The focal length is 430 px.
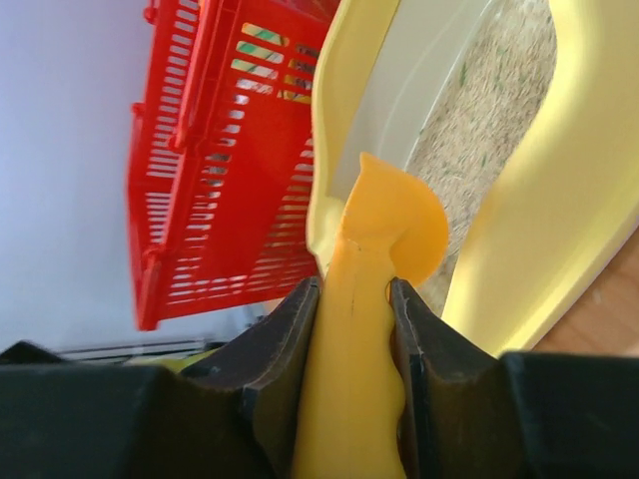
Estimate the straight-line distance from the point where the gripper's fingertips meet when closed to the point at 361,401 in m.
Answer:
0.06

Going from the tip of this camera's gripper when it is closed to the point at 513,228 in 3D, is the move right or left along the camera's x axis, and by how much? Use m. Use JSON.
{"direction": "right", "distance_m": 0.092}

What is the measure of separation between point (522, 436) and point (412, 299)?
0.08 meters

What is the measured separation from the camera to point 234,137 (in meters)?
0.42

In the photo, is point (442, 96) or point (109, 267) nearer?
point (442, 96)

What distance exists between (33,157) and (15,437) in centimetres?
83.2

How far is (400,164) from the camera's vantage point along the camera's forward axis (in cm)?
47.9

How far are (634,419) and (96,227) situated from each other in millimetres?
918

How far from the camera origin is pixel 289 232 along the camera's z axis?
0.56 m

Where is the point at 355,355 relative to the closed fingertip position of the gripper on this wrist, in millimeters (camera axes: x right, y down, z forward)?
(3, 11, -46)

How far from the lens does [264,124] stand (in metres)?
0.42

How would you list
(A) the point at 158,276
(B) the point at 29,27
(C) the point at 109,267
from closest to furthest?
(A) the point at 158,276 → (B) the point at 29,27 → (C) the point at 109,267

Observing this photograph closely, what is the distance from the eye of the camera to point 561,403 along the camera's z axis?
0.101 feet

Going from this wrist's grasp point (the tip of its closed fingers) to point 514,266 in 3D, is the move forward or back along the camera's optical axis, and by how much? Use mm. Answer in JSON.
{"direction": "forward", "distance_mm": 73}

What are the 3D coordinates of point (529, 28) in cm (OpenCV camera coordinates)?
(17.7, -17.8, 34.5)

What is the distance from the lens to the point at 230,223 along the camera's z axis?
499 millimetres

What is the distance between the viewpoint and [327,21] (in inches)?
14.95

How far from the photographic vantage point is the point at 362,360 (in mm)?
102

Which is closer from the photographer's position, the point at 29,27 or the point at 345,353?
the point at 345,353

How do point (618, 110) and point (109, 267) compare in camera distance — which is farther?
point (109, 267)

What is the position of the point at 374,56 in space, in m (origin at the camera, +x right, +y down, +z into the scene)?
(0.052, -0.172, 0.397)

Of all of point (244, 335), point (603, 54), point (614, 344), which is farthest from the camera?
point (614, 344)

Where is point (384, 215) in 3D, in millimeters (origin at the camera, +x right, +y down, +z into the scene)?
(26, -10, 170)

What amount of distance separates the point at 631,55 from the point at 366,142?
0.30 meters

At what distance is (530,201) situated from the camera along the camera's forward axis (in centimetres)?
19.9

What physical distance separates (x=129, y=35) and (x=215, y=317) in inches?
24.89
